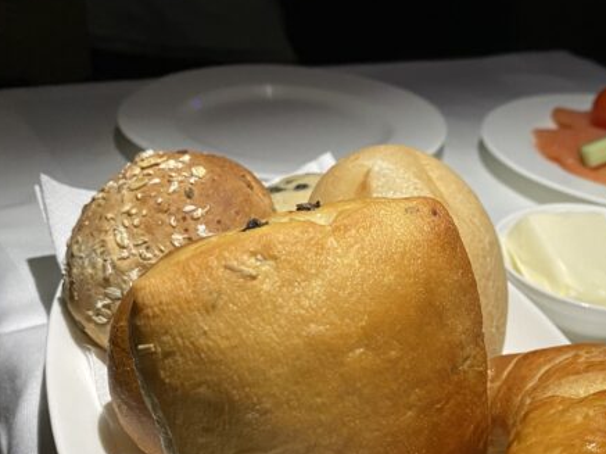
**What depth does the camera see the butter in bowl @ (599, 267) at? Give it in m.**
Along the camera's viewing axis, the butter in bowl @ (599, 267) is 0.443 m out.

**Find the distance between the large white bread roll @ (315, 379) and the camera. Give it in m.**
The estimated depth of the large white bread roll @ (315, 379) from the camera is 0.268 m.

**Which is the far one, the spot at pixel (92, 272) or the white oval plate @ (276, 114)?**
Of the spot at pixel (92, 272) and the white oval plate @ (276, 114), the more distant from the viewpoint is the white oval plate @ (276, 114).

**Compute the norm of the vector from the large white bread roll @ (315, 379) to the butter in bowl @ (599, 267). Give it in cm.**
The distance from the large white bread roll @ (315, 379) to the butter in bowl @ (599, 267) is 20.4 cm.

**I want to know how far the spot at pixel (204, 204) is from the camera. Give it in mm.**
In this image, the depth of the spot at pixel (204, 204) is roughly 371 mm.

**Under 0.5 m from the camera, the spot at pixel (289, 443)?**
Yes

